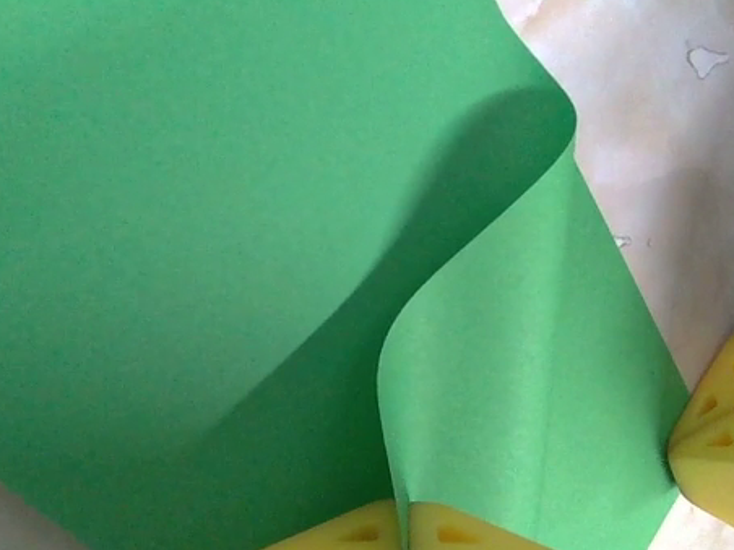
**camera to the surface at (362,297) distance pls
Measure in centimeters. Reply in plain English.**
Measured from the camera, the surface at (362,297) is 9.6 cm away.

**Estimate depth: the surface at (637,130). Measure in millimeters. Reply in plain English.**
The z-distance from the camera to the surface at (637,130) is 129 mm.

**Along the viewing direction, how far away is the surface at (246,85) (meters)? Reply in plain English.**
The depth of the surface at (246,85) is 0.085 m.

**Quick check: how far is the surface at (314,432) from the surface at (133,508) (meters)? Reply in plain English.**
Taking depth into account, the surface at (314,432) and the surface at (133,508) are 0.026 m apart.

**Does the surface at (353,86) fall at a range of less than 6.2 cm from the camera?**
nope

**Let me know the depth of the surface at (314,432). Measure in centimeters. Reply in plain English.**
The estimated depth of the surface at (314,432) from the camera is 9.2 cm.

